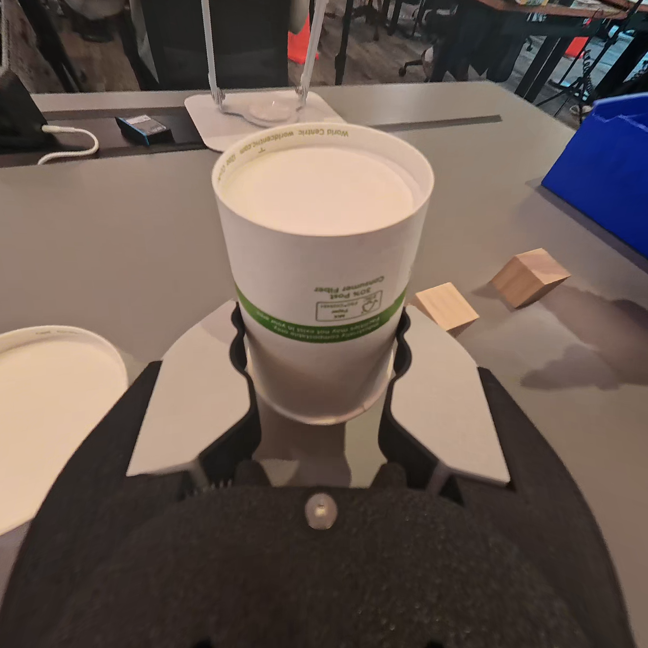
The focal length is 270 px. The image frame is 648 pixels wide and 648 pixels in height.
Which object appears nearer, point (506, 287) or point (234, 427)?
point (234, 427)

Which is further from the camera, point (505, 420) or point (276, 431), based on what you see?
point (276, 431)

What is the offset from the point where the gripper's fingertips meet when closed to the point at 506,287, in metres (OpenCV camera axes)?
(0.190, -0.028, 0.138)

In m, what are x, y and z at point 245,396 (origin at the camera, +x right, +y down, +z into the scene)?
(-0.022, 0.020, 0.076)

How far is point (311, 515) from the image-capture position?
1.97 inches

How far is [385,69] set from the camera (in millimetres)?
2763

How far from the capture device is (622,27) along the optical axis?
1.91 meters

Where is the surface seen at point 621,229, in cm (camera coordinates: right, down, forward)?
(39.7, -12.6, 36.2)

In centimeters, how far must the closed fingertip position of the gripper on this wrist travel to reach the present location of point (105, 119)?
45.2

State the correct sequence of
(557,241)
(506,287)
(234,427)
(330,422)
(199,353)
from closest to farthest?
(234,427) → (199,353) → (330,422) → (506,287) → (557,241)

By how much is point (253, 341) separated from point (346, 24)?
1447 mm

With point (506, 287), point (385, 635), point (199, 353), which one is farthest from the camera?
point (506, 287)

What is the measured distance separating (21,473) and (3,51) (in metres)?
1.55

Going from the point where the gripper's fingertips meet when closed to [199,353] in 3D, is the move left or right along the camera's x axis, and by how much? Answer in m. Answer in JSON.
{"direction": "left", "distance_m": 0.040}

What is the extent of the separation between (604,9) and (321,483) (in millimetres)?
3210

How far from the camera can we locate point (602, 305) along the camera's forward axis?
299mm

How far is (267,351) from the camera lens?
0.341 ft

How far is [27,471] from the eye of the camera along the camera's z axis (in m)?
0.07

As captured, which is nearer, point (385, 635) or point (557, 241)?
point (385, 635)

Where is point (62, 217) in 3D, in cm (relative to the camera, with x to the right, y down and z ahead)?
(-25.6, -10.4, 26.6)

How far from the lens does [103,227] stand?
0.27 metres

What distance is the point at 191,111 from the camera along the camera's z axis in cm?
39.7

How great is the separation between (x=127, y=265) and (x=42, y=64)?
58.28 inches

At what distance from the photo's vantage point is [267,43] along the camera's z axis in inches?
38.37

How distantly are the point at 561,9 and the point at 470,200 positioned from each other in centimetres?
246.2

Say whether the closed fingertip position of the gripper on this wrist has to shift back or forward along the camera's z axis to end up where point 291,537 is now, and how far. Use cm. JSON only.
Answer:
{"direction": "back", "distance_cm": 9.8}

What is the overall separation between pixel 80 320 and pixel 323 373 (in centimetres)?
22.2
